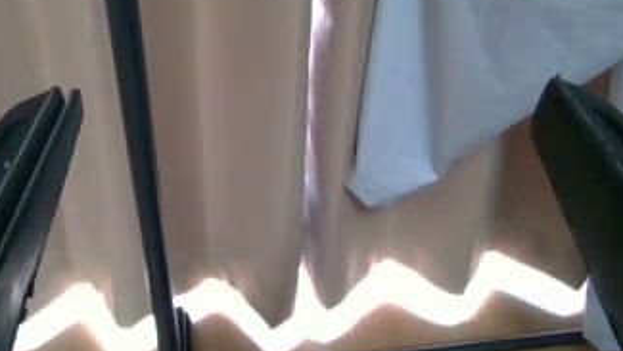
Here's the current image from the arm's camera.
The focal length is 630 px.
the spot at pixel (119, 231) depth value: 31 in
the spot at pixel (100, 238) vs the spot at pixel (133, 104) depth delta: 14 in
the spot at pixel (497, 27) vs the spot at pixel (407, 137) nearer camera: the spot at pixel (497, 27)
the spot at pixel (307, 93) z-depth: 26 in
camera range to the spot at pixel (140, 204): 20 in
